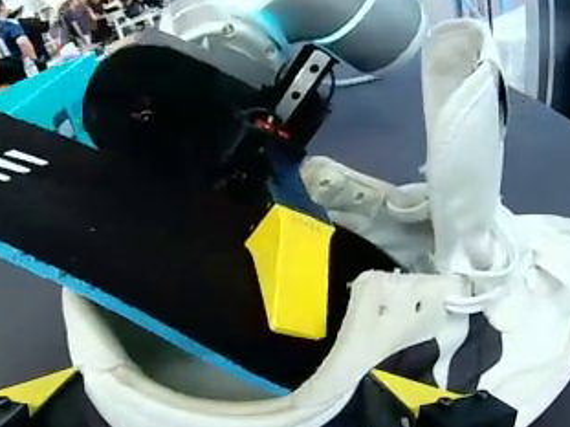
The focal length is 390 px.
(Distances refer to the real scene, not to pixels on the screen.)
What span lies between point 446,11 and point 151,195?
124.41 inches

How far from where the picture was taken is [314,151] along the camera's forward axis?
1.371 feet

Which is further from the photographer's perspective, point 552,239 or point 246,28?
point 246,28

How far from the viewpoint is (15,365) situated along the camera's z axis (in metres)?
0.226

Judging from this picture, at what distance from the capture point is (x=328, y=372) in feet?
0.354

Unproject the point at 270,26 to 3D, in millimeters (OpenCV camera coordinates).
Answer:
(-7, -138, 263)

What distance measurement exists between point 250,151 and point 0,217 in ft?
0.346

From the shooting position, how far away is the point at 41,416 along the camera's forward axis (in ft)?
0.213

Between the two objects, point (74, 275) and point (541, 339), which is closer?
point (74, 275)

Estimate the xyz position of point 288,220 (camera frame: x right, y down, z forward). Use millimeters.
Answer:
(1, 2, 124)

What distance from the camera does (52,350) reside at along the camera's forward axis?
9.33 inches

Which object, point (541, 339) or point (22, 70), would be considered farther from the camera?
point (22, 70)

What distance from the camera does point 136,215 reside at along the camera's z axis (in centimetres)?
11.2

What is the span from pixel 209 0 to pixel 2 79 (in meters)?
2.191

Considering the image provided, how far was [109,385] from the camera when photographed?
0.357ft

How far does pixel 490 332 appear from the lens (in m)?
0.134
